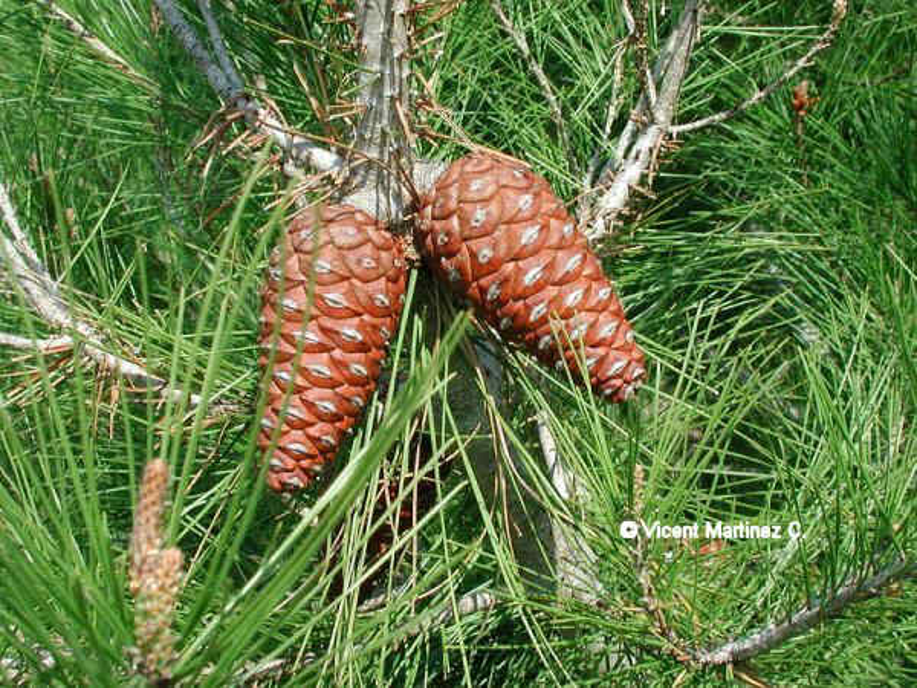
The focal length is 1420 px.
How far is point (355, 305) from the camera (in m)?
0.679
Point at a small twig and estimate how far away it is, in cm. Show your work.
Pixel: (647, 574)
Edge pixels: (635, 464), (676, 658)
Apparent size = √((676 - 635)² + (658 - 464)²) = 198 px
True size ≈ 10.0 cm
Distance = focal length × true size / apparent size = 1420 × 10.0 / 198 = 71.7 cm
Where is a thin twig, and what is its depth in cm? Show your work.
Pixel: (804, 618)
Edge pixels: (697, 662), (916, 564)
Apparent size = √((916 - 697)² + (662 - 564)²) = 240 px
True size ≈ 11.6 cm
Distance = focal length × true size / apparent size = 1420 × 11.6 / 240 = 68.6 cm
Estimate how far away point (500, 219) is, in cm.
68.2
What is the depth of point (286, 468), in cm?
66.9
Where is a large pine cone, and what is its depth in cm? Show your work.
Pixel: (326, 334)
Edge pixels: (292, 490), (350, 208)
Apparent size = √((350 - 292)² + (490 - 208)²) = 288 px
True size ≈ 13.7 cm
Distance = focal length × true size / apparent size = 1420 × 13.7 / 288 = 67.5 cm
